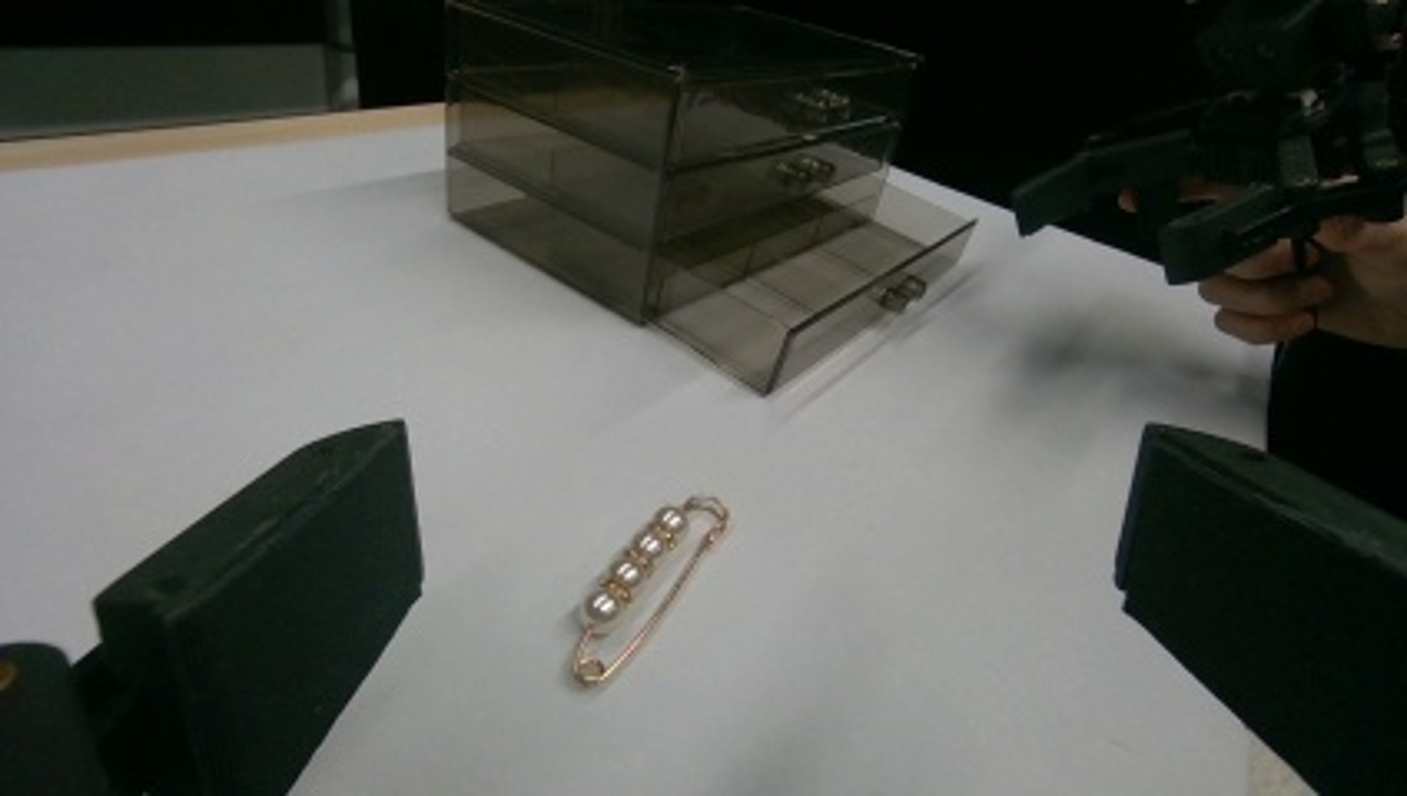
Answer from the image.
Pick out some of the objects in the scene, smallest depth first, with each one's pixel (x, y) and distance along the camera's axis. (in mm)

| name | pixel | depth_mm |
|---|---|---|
| gold pearl safety pin | [625, 578] | 200 |
| transparent gray drawer box | [715, 177] | 307 |

